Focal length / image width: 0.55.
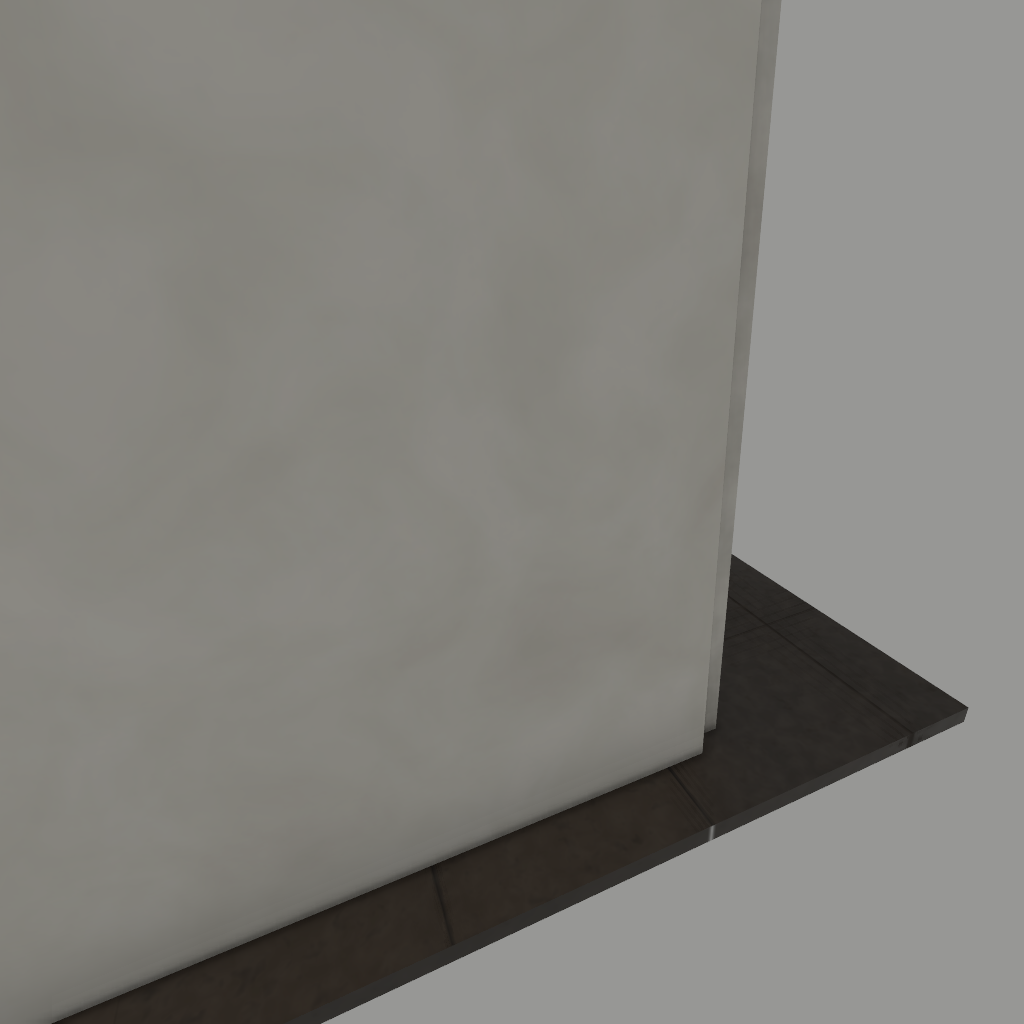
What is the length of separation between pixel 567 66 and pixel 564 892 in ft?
4.660

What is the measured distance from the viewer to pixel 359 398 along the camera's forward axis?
82.4 cm

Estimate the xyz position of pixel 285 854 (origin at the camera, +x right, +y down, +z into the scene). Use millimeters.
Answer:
(-428, 647, 1096)

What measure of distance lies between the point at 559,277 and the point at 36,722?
3.274ft

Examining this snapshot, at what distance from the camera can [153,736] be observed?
35.77 inches

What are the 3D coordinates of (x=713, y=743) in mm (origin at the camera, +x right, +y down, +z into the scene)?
(513, 590, 1478)

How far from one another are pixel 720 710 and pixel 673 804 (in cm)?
33.6

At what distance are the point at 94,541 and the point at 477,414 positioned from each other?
21.72 inches

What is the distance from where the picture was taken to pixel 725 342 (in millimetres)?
1010

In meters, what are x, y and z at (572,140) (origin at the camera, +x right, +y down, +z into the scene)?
(0.083, -0.509, 0.795)

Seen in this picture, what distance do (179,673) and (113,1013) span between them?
723mm

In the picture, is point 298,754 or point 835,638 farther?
point 835,638

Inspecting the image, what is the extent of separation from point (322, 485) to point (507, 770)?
2.441 feet

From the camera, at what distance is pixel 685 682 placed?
52.17 inches

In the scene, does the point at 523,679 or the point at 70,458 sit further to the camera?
the point at 523,679

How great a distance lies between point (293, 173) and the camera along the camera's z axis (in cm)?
69.6

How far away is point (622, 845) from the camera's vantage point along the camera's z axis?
1257 millimetres

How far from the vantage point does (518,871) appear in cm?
122.6

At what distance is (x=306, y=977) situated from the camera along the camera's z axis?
108.2cm

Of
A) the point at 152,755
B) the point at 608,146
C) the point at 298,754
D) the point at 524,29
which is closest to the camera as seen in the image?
the point at 524,29

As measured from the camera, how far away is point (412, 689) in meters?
1.055

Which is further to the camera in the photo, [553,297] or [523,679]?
[523,679]

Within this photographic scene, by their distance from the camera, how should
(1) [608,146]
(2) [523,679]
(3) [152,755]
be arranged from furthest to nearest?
(2) [523,679] > (3) [152,755] > (1) [608,146]
